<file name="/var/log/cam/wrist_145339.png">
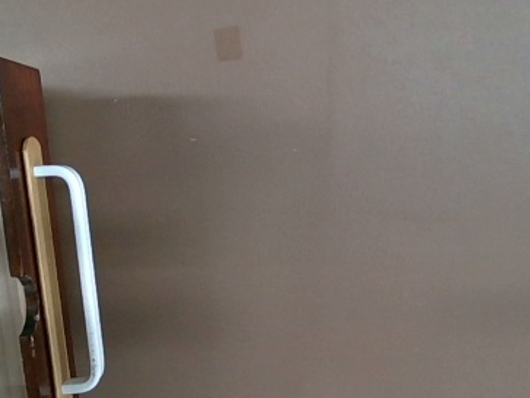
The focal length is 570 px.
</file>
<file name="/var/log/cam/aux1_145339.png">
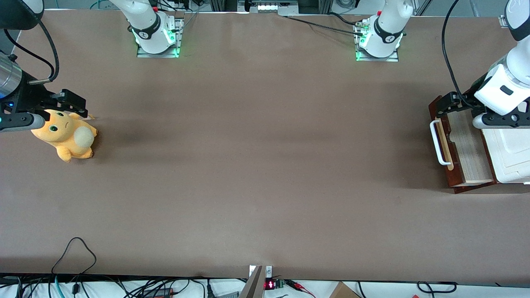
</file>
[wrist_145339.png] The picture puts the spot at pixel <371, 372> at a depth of 57 centimetres.
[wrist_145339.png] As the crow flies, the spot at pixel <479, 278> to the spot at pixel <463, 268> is 2 centimetres.
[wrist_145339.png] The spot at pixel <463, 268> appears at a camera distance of 56 centimetres.
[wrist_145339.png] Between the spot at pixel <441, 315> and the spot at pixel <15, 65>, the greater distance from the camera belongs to the spot at pixel <441, 315>.
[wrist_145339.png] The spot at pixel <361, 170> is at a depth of 54 centimetres.
